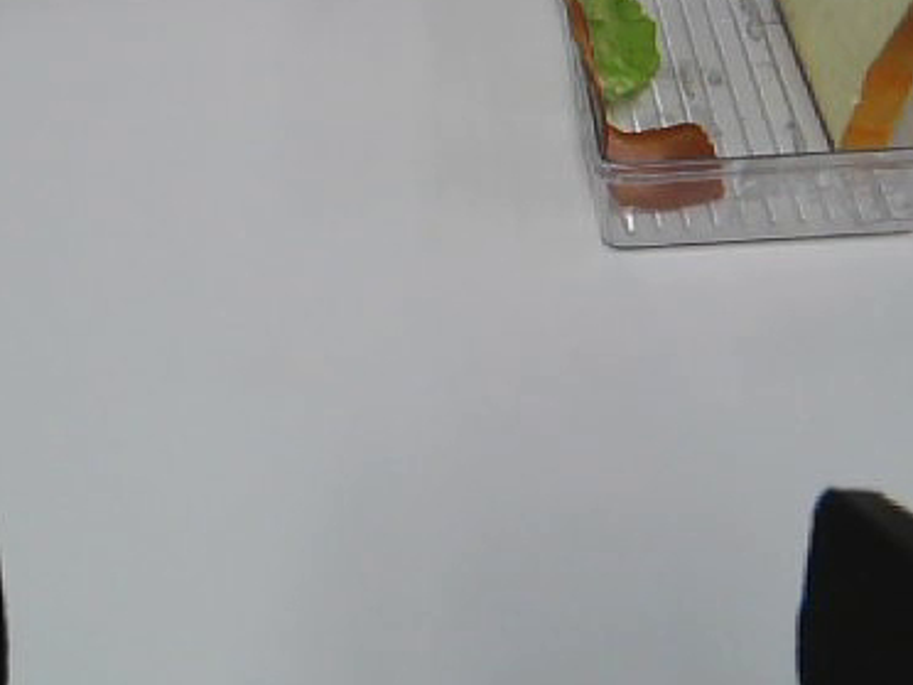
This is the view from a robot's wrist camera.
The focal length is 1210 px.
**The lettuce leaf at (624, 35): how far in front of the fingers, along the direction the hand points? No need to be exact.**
41 cm

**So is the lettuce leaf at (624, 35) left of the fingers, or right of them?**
Right

